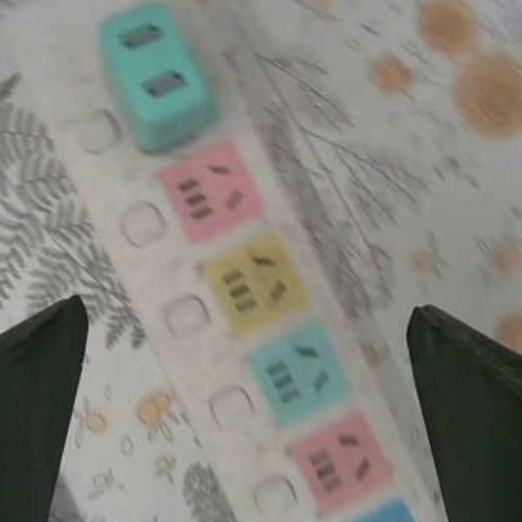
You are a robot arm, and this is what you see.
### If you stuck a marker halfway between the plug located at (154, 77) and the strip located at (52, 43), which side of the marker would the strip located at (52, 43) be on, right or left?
Left

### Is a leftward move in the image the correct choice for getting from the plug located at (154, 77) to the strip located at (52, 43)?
Yes

